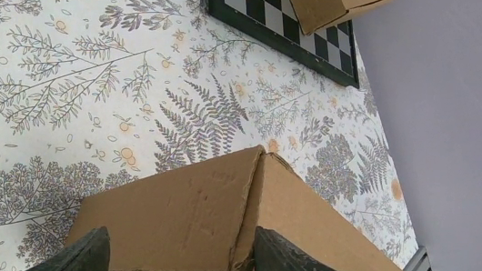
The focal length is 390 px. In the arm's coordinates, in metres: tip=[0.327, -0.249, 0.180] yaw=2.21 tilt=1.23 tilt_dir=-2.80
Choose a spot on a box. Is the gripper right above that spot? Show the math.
Box: at (181, 216)
Going straight down, the gripper lands at: (30, 259)
Error right in the picture ≈ 0.026 m
Error up in the picture ≈ 0.016 m
Picture right, in the arm's axes = (cos(yaw), sin(yaw)) = (cos(2.21), sin(2.21)) = (-0.597, 0.803)
Picture up, in the arm's axes = (-sin(yaw), cos(yaw)) = (-0.803, -0.597)
Move = error right × picture right + error up × picture up = 0.026 × (-0.597, 0.803) + 0.016 × (-0.803, -0.597) = (-0.028, 0.011) m
Target = tip + move = (0.327, -0.249) + (-0.028, 0.011) = (0.299, -0.238) m
Length of the move = √((-0.028)² + 0.011²) = 0.030 m
Lined up (within 0.02 m)? 0.030 ≥ 0.02, so no
